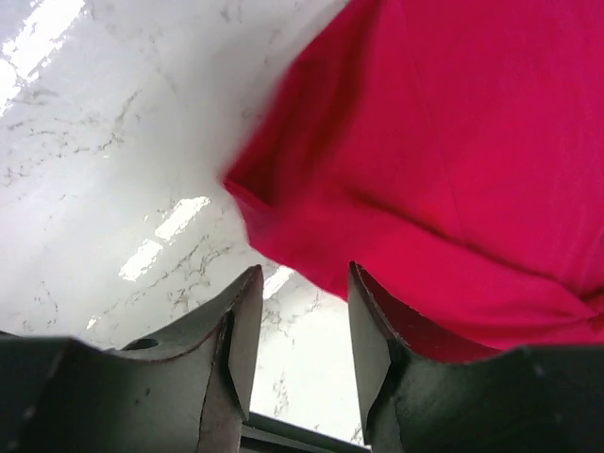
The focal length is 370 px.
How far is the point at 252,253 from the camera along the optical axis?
20.1cm

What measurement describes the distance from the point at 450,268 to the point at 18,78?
0.254 meters

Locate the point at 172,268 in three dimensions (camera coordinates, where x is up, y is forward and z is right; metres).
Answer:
(-0.021, 0.188, -0.069)

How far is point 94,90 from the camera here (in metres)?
0.140

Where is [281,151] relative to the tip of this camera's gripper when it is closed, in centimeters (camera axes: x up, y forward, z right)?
(5.5, 2.8, -1.1)

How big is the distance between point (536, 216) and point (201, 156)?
0.795 feet

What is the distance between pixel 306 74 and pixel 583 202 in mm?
254

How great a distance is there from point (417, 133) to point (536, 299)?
0.220 m

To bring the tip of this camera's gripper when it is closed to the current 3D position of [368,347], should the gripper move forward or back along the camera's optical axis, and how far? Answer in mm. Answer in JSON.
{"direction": "back", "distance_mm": 58}

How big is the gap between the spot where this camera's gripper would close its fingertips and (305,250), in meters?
0.056

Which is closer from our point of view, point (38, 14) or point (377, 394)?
point (377, 394)

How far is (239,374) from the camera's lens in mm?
95

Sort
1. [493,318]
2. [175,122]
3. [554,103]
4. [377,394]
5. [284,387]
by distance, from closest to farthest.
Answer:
[377,394], [175,122], [554,103], [284,387], [493,318]

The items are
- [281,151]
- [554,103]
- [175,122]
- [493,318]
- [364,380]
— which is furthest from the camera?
[493,318]

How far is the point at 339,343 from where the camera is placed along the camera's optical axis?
10.42 inches

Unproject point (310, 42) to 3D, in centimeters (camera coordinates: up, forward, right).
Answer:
(8.0, 16.0, 0.2)

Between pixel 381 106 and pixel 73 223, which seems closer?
pixel 73 223

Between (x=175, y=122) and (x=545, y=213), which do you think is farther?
(x=545, y=213)

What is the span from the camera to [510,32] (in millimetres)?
192

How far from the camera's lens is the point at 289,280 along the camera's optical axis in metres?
0.220

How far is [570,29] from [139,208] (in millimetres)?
249

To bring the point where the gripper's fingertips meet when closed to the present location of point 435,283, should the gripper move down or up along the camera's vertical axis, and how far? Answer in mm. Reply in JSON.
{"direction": "down", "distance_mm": 21}

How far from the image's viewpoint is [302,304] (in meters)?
0.233

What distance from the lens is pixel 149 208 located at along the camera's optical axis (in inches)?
6.65

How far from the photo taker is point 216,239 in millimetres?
189

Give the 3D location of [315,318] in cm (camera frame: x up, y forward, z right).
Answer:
(-5.9, 24.3, 0.5)

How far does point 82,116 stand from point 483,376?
0.159m
